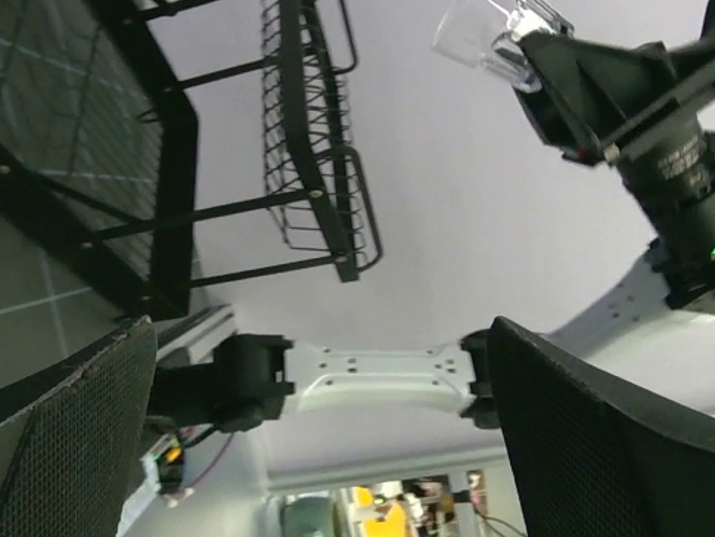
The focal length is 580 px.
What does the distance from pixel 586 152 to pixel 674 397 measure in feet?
2.110

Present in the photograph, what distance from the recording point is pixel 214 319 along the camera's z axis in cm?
83.4

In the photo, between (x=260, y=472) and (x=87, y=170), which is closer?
(x=87, y=170)

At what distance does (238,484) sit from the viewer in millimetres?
797

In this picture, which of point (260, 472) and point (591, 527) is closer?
point (591, 527)

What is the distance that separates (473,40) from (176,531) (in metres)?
0.548

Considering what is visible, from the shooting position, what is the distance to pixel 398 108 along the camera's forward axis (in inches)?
32.39

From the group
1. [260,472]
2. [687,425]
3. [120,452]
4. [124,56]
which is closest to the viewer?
[687,425]

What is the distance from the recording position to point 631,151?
361mm

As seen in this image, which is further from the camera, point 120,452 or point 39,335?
point 39,335

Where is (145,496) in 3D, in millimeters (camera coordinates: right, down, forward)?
(-206, 221, 552)

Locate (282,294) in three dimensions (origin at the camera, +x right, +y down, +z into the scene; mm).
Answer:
(-116, 39, 883)

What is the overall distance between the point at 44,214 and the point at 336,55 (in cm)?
52.8

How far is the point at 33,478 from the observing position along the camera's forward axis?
0.274ft

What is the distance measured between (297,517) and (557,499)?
91.0 cm

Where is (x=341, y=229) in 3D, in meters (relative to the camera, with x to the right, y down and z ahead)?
(-0.013, -0.031, 0.461)

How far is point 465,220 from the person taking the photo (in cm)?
84.2

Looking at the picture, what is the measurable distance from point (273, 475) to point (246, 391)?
17.40 inches

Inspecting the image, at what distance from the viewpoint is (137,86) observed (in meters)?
0.666

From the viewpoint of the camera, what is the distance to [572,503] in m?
0.099

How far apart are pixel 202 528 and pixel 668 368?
68.6 cm

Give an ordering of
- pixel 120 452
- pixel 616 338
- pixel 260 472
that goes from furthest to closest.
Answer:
pixel 260 472, pixel 616 338, pixel 120 452

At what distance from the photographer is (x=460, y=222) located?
84.2cm
